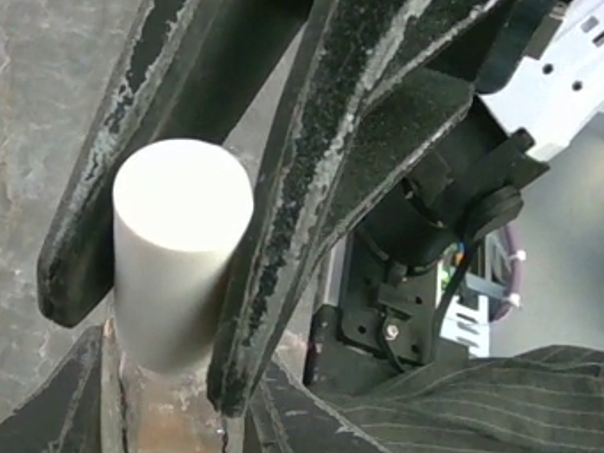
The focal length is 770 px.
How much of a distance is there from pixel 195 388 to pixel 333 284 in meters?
0.444

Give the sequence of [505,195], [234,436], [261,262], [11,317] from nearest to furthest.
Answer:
[261,262]
[234,436]
[11,317]
[505,195]

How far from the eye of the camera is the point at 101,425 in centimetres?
10.4

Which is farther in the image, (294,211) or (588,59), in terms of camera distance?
(588,59)

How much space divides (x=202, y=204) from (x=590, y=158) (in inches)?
28.51

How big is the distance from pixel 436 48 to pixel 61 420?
7.0 cm

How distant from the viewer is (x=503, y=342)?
0.584 metres

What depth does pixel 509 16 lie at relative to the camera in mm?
130

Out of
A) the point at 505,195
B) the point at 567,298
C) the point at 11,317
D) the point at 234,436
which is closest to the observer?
the point at 234,436

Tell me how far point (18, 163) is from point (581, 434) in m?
0.403

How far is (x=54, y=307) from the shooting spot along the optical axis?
9.0cm

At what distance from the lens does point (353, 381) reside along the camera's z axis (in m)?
0.509

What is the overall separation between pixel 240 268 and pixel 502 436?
43.9 cm

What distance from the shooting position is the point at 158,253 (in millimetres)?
80

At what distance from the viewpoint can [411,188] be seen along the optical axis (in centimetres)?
52.6

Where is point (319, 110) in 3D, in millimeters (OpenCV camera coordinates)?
(1, -12, 84)

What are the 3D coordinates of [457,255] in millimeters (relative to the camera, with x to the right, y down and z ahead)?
(114, 23, 601)

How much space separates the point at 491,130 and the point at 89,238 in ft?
1.331

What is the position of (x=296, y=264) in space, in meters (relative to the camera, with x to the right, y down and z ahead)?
(-0.001, 0.004, 0.086)

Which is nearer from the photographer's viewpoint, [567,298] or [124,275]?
[124,275]

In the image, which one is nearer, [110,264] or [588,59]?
[110,264]

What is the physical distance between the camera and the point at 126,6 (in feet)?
2.022

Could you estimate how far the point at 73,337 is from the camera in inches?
17.48
